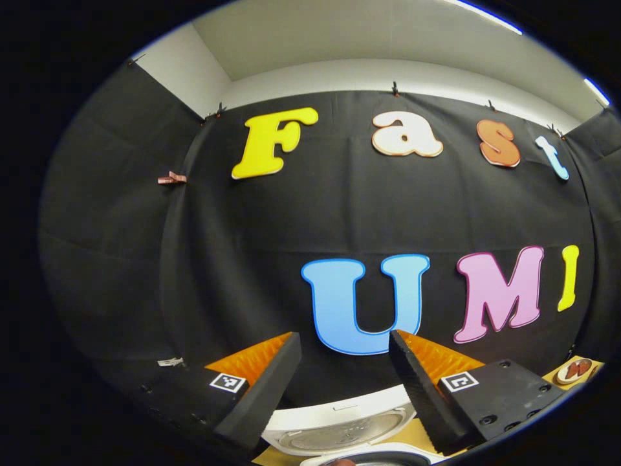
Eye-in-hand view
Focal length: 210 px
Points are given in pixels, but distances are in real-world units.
How long would a straight line from the spot at x=461, y=177 to the spot at x=259, y=90 be? Round it. Reply in plain English.
The Euclidean distance from the spot at x=461, y=177 to the spot at x=259, y=90 measures 1.01 m.

Range to the spot at x=259, y=90? Round it. Reply in plain English.
The camera is separated from the spot at x=259, y=90 by 0.80 m.

How far away from the viewer does the spot at x=461, y=177 sit? Round it. Reply in plain English.
Seen from the camera, the spot at x=461, y=177 lies at a depth of 0.48 m.

What is the distance between the camera and the spot at x=422, y=221? Round it. Reply in plain English.
The depth of the spot at x=422, y=221 is 0.49 m.

